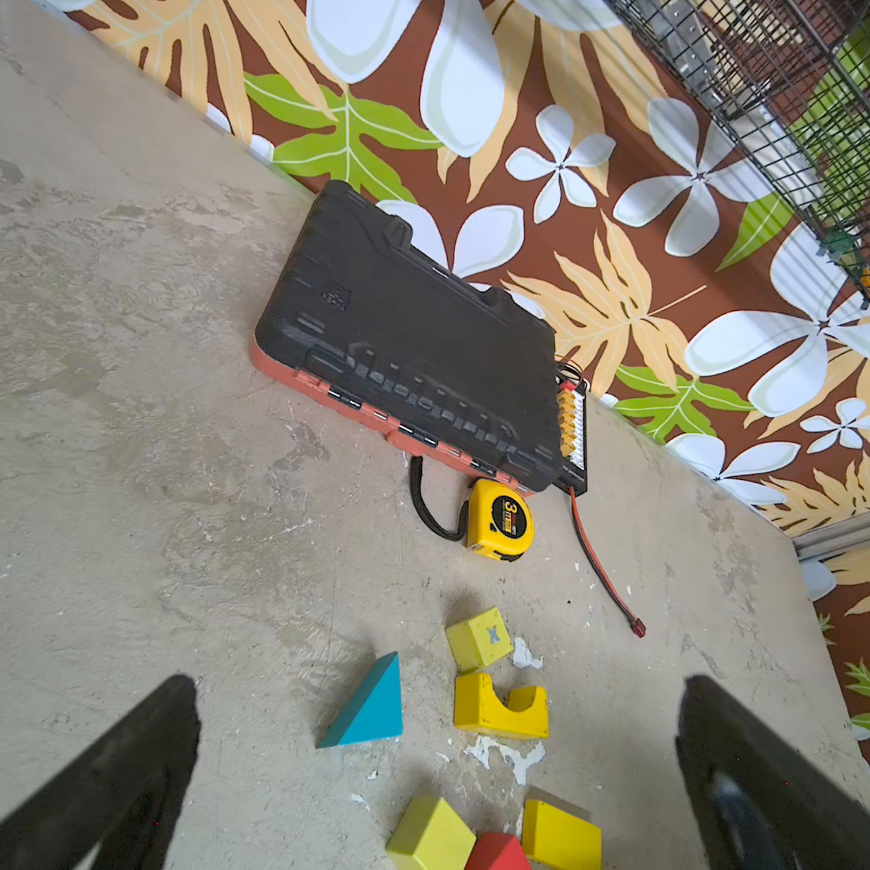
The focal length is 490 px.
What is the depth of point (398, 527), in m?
0.36
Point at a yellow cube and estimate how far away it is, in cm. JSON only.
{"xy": [477, 639], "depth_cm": 32.5}
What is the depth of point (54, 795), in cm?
6.5
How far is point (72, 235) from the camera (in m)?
0.33
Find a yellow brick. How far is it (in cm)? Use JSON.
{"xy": [521, 720], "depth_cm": 31.8}
